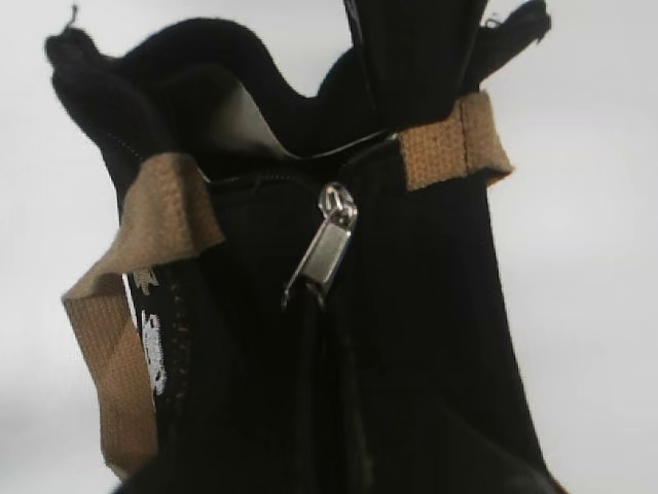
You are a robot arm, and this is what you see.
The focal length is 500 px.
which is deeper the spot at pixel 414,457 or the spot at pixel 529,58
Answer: spot at pixel 529,58
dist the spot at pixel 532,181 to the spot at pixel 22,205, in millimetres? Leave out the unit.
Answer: 350
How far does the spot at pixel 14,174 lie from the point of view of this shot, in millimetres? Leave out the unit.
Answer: 307
